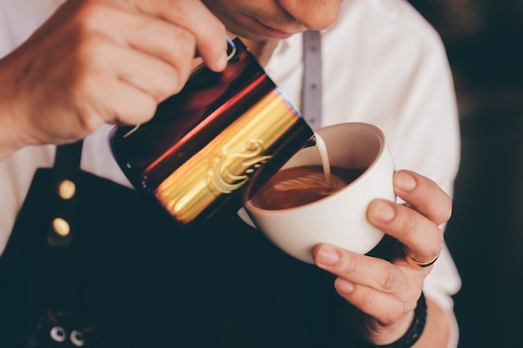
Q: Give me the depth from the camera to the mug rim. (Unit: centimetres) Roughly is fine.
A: 48 cm
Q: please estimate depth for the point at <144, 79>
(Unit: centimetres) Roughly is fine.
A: 45 cm
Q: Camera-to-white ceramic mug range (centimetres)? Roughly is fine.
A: 48 cm
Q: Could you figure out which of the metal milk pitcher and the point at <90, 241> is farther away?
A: the point at <90, 241>
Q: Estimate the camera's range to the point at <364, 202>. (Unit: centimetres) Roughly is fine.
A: 49 cm
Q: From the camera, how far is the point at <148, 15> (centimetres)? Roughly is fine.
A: 45 cm
